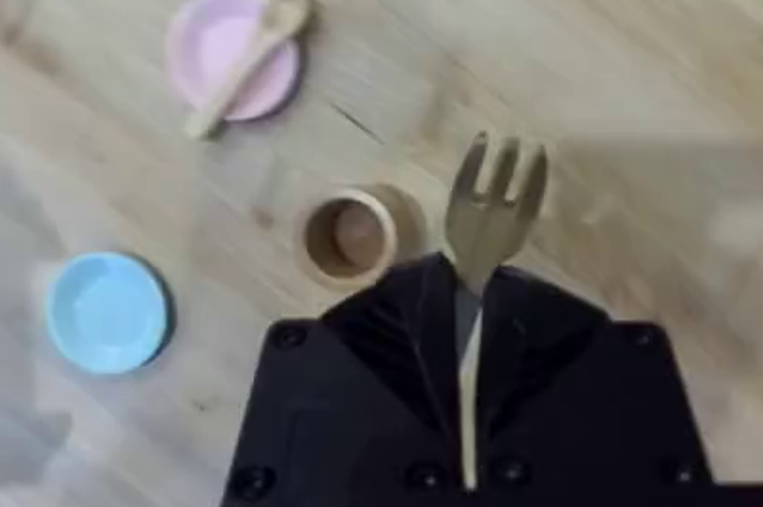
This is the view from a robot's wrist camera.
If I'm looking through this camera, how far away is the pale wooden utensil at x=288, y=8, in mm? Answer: 410 mm
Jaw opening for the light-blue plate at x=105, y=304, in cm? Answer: 8.1 cm
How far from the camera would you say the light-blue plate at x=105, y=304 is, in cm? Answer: 44.8 cm
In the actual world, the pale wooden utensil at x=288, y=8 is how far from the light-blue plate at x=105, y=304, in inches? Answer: 8.7 in
